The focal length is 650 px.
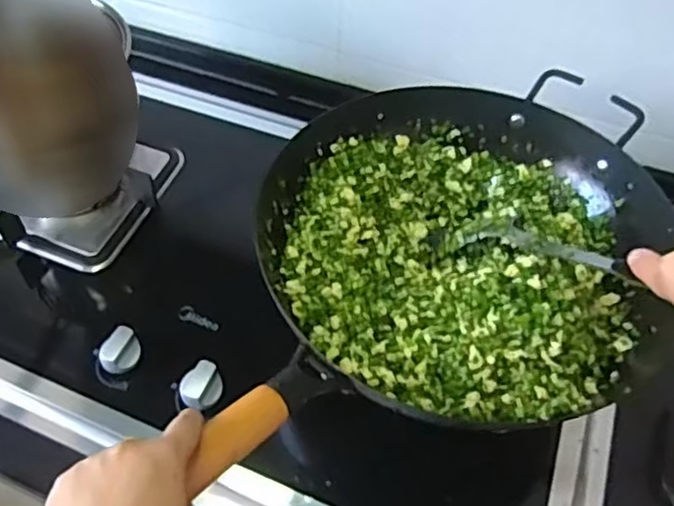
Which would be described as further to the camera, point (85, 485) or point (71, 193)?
point (71, 193)

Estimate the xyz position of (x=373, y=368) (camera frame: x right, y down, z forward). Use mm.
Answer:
(26, 89, 506)

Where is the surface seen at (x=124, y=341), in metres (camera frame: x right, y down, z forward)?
(-0.202, 0.083, 0.591)

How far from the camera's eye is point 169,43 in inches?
35.20

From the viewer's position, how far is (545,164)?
0.648 m

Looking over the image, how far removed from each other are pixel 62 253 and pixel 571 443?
0.542 m

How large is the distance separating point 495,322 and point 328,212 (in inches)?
6.90

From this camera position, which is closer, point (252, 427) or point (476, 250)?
point (252, 427)

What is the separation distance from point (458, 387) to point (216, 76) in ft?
1.937

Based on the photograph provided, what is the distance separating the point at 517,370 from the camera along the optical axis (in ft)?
1.644

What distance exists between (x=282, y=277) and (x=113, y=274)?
1.393 ft

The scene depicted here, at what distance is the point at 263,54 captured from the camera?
2.872ft

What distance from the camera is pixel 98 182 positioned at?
703mm

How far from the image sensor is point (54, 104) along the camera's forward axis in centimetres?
62.3

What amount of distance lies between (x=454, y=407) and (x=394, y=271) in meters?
0.150

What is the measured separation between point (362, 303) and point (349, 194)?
12.4 cm

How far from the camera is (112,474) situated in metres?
0.314

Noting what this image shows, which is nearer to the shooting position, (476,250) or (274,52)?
(476,250)

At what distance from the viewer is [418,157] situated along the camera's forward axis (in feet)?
2.163

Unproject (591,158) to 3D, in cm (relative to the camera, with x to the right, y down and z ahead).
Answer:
(22.9, -8.6, 62.1)

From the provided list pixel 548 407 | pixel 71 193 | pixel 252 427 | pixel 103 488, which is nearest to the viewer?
pixel 103 488

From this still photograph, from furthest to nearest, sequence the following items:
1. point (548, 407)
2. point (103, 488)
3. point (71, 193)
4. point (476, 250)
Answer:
point (71, 193), point (476, 250), point (548, 407), point (103, 488)

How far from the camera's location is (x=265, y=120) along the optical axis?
34.46 inches
